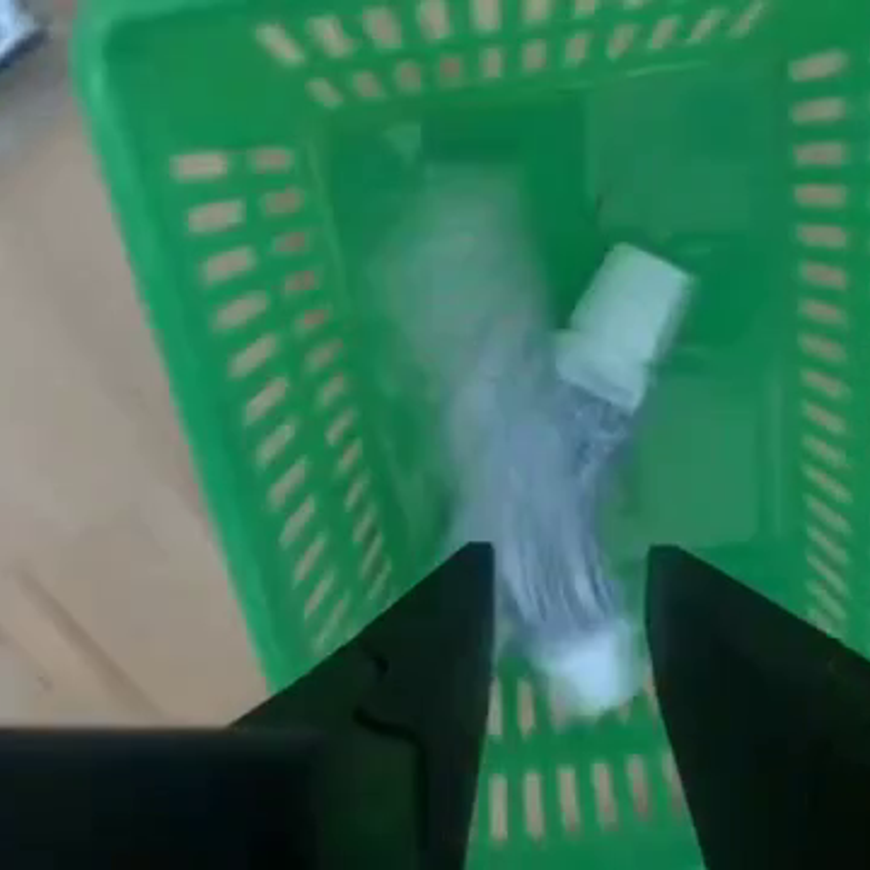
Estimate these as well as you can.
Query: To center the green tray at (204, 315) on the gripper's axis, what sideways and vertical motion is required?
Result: 52 mm left / 34 mm up
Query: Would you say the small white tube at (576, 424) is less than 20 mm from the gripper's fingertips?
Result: no
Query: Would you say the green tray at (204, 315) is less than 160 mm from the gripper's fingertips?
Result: yes
